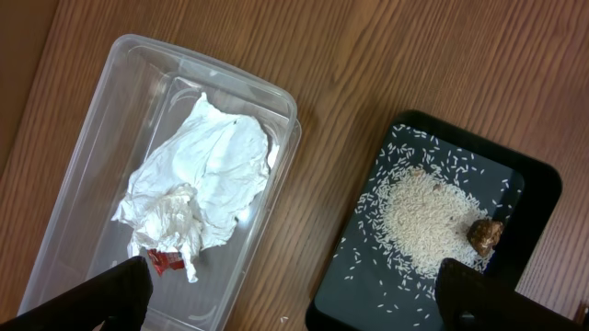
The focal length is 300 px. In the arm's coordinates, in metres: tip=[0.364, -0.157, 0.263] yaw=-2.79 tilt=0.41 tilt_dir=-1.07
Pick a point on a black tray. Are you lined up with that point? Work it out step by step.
Black tray: at (344, 309)
Going straight down, the gripper lands at: (308, 187)
Offset right in the image ≈ 0.046 m
Offset up in the image ≈ -0.148 m
Image right, in the arm's axes = (cos(yaw), sin(yaw)) = (cos(-2.79), sin(-2.79)) = (-0.939, -0.344)
Image up, in the arm's axes = (-sin(yaw), cos(yaw)) = (0.344, -0.939)
Move = offset right × image right + offset up × image up = 0.046 × (-0.939, -0.344) + (-0.148) × (0.344, -0.939) = (-0.094, 0.123) m
Goal = tip + move = (0.364, -0.157) + (-0.094, 0.123) = (0.270, -0.034) m
Distance to move = √((-0.094)² + 0.123²) = 0.155 m
Lined up (within 0.02 m)? 0.155 ≥ 0.02, so no
